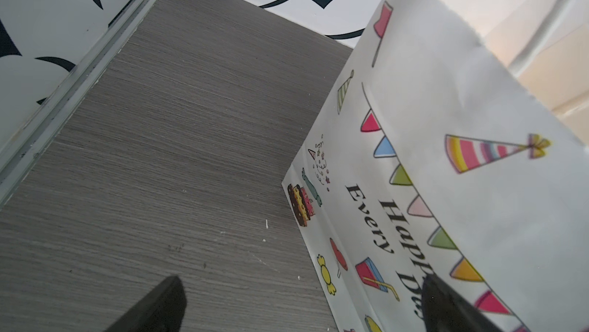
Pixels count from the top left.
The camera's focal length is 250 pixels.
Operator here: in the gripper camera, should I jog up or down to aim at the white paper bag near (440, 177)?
up
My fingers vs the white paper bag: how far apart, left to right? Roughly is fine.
right by 7 cm
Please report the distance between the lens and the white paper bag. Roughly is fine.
12 cm
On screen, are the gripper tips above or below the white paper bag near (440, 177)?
below
